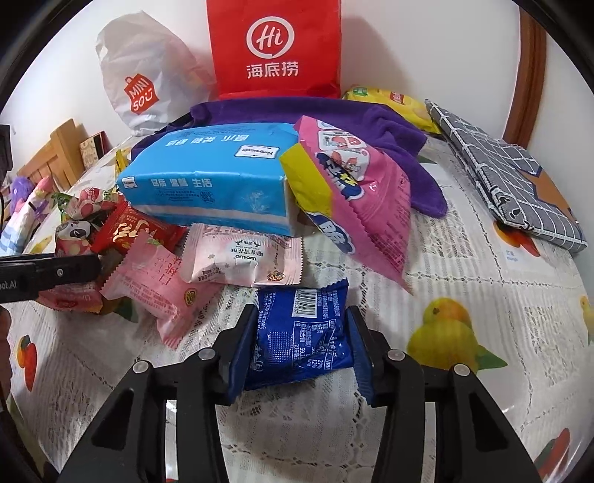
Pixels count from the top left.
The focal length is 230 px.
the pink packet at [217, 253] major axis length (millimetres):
75
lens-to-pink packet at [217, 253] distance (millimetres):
125
